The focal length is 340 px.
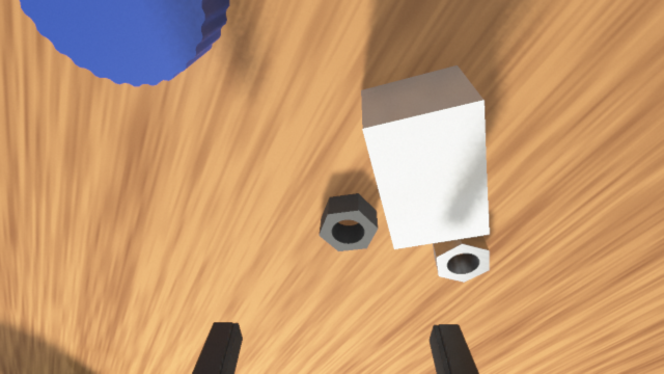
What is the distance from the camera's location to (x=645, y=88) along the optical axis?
5.26 inches

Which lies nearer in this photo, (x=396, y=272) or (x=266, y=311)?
(x=396, y=272)

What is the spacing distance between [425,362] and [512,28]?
0.779 feet

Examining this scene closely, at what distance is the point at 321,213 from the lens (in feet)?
0.592

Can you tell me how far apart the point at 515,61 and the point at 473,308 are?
156mm

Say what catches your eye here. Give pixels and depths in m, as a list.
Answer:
- nut (349, 233): 0.180 m
- block (429, 156): 0.117 m

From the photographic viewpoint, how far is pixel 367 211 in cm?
16.8

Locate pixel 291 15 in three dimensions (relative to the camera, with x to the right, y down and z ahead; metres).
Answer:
(-0.015, -0.062, 0.125)

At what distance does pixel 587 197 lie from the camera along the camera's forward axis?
0.165 meters

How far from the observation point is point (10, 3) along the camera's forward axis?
12.8 centimetres

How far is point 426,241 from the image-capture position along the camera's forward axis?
14.1 cm

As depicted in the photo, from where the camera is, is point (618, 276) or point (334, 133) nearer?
point (334, 133)

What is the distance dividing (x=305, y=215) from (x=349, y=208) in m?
0.030

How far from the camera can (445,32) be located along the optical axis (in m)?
0.126

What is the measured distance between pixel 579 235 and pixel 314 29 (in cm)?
16.8

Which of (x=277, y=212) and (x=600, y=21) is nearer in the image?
(x=600, y=21)

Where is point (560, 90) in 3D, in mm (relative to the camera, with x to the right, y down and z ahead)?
(90, -38, 136)

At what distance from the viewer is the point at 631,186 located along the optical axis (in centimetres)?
16.0
